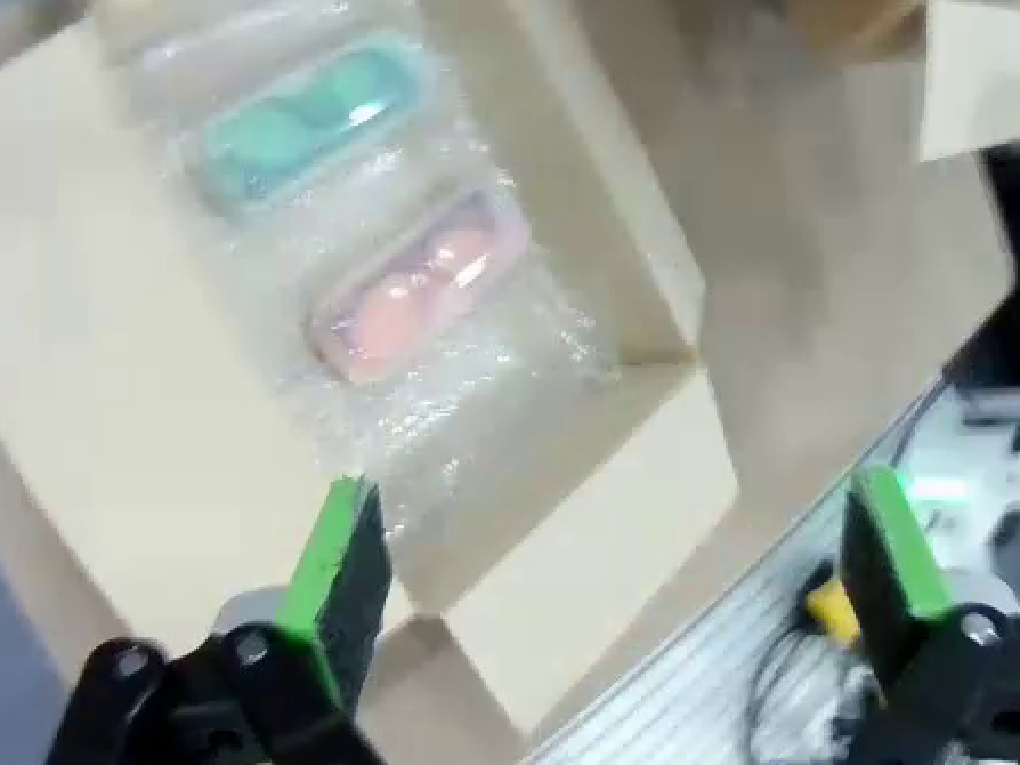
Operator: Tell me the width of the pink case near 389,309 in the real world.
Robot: I'd put it at 2.4 inches.
